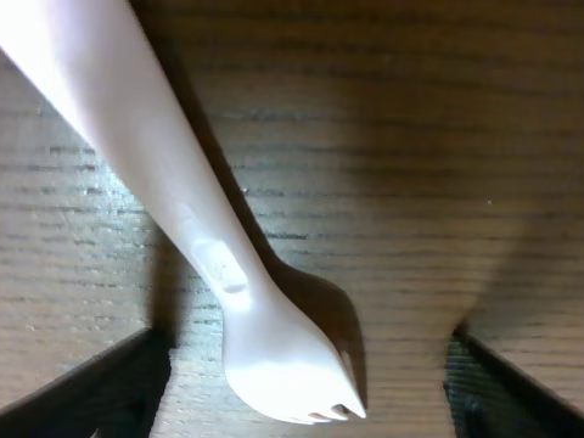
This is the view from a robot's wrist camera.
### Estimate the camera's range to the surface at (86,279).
~8.6 cm

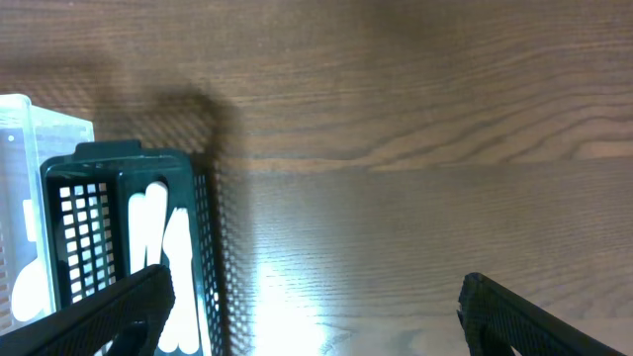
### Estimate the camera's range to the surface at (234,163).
~35.0 cm

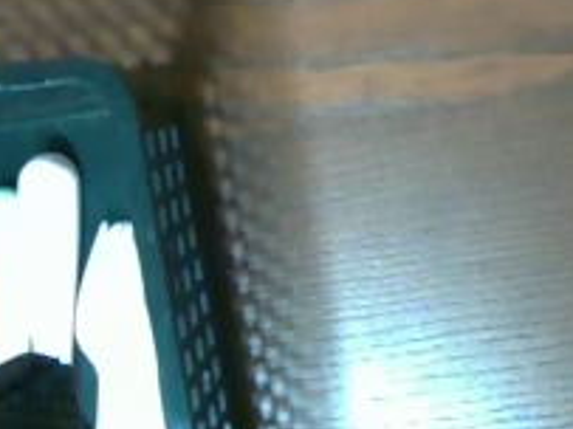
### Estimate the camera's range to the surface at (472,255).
~35.1 cm

